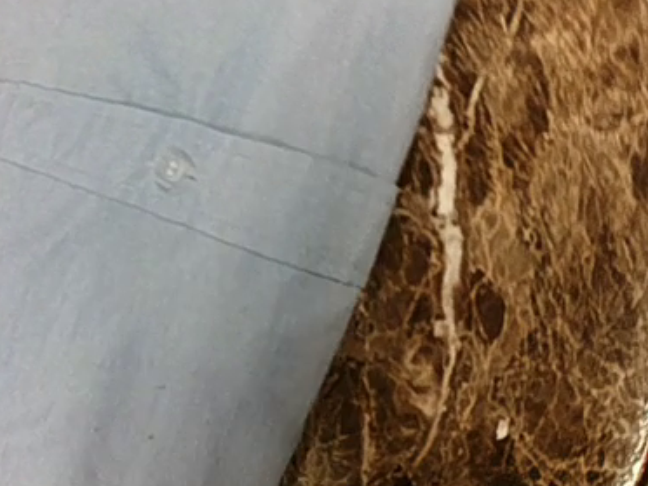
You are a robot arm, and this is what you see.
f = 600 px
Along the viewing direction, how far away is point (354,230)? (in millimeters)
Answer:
166 millimeters
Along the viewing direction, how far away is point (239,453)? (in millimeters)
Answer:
166 millimeters
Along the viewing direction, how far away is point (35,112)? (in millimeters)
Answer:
213 millimeters
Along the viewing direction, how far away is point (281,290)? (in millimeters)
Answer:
170 millimeters
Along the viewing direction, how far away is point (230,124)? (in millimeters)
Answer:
184 millimeters
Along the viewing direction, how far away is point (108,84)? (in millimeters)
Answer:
202 millimeters
